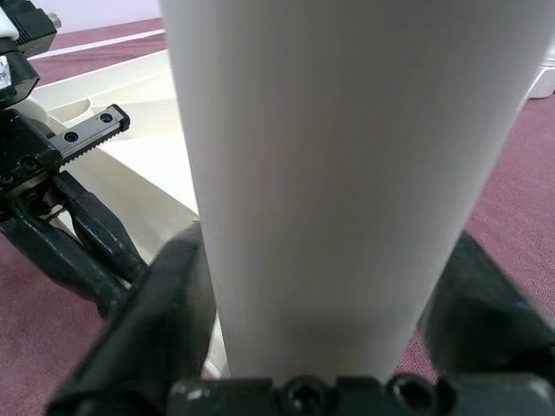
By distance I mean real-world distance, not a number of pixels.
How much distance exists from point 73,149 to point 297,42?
15.0 cm

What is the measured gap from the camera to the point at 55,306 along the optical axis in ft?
0.560

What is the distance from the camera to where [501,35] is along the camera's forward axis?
42 mm

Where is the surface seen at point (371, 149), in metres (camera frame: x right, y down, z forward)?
(0.013, -0.007, 0.048)

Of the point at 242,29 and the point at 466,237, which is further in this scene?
the point at 466,237

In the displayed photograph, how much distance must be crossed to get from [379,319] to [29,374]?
157 mm

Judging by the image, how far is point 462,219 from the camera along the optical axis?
6.2cm

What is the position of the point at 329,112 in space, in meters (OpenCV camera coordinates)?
(0.007, -0.012, 0.046)

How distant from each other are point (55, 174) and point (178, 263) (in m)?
0.120

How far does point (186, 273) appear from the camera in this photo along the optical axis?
69 millimetres

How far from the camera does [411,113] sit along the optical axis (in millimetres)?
45

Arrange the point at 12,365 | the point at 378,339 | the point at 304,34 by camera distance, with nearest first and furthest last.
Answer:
the point at 304,34, the point at 378,339, the point at 12,365

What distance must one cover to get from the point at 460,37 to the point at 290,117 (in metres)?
0.022

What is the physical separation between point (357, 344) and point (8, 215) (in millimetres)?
150

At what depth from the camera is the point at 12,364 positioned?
0.148m

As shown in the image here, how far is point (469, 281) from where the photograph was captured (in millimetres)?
66

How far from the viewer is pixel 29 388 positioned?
0.462ft

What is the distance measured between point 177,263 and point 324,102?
0.146ft

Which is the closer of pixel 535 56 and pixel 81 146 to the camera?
pixel 535 56

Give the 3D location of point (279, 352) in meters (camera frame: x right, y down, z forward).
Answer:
(0.000, 0.029, 0.068)

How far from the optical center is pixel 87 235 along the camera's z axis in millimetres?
153

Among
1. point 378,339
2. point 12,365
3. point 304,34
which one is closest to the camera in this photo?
point 304,34

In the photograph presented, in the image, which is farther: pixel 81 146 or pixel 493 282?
pixel 81 146
